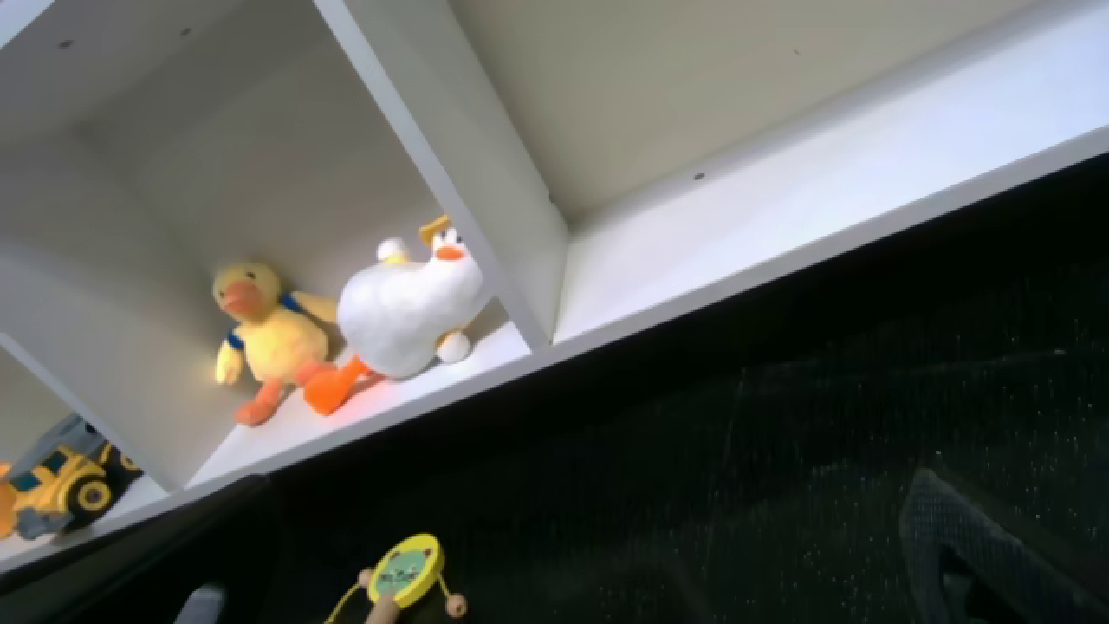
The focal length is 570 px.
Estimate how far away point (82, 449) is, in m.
0.461
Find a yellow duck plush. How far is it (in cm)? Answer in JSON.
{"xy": [274, 337], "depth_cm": 47.3}
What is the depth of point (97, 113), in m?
0.446
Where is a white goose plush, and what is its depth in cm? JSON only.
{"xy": [409, 302], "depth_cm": 35.2}
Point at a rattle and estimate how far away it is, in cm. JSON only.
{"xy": [406, 574], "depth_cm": 35.1}
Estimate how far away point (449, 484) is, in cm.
42.1
